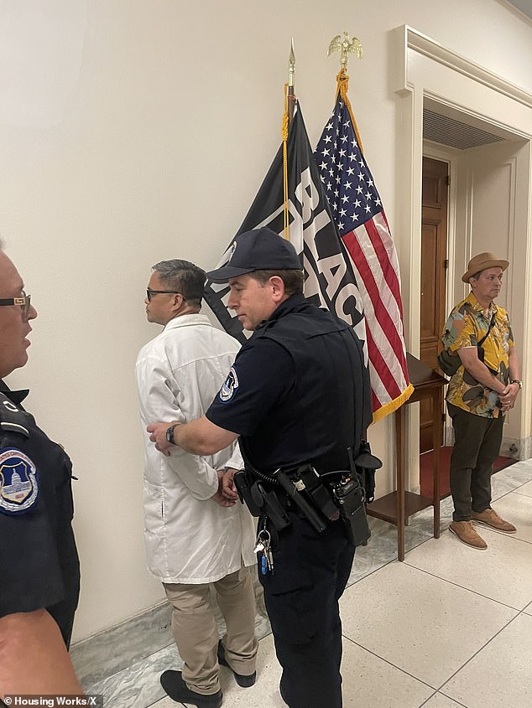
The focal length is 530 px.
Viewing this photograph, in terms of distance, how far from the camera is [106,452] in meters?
2.04

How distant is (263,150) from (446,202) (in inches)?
103

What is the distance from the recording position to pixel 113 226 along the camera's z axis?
1983 mm

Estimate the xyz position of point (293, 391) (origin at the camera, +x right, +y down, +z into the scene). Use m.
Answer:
(0.07, 0.10, 1.40)

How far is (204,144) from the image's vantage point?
87.0 inches

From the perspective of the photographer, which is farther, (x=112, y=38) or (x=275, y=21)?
(x=275, y=21)

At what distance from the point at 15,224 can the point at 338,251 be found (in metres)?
1.37

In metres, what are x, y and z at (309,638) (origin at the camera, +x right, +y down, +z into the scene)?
(0.12, 0.79, 1.49)

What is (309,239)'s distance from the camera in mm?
2400

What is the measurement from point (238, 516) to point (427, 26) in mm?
3007

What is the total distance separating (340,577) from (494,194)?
3.78 m

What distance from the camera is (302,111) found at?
8.56 feet

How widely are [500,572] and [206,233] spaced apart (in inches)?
89.2

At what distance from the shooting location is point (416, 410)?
10.8 feet

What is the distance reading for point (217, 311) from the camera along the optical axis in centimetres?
216

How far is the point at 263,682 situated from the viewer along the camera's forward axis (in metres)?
2.02

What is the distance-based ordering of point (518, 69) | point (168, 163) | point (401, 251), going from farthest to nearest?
point (518, 69) → point (401, 251) → point (168, 163)

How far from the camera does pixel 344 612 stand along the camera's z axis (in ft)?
8.07

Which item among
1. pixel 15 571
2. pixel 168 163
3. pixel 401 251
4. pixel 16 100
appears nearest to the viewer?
pixel 15 571

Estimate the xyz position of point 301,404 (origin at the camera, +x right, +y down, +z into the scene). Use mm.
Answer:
(94, 133, 1408)

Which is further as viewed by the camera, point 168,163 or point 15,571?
point 168,163

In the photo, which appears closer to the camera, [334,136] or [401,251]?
[334,136]

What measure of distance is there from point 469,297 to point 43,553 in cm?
291
